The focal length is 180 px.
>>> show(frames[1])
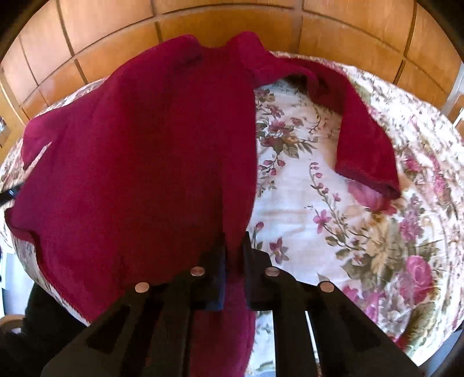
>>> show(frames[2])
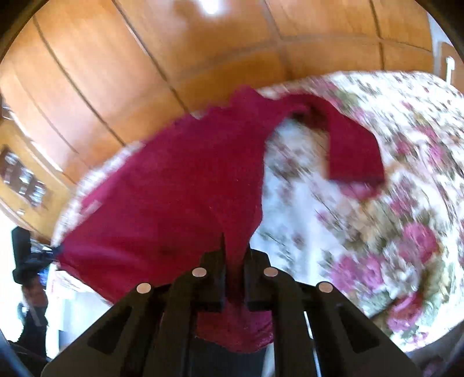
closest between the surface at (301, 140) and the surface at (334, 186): the surface at (334, 186)
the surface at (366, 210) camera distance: 7.3 in
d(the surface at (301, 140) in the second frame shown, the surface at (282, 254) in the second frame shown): 8.0 in
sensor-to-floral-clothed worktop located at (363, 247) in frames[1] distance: 5.0 in
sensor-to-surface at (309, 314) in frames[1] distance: 2.6 in
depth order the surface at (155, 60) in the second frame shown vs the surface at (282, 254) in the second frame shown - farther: the surface at (155, 60) in the second frame shown
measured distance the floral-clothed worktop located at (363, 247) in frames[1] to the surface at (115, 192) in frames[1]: 9.2 in
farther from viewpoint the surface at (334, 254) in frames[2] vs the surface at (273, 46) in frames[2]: the surface at (273, 46) in frames[2]
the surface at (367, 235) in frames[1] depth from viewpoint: 5.2 in
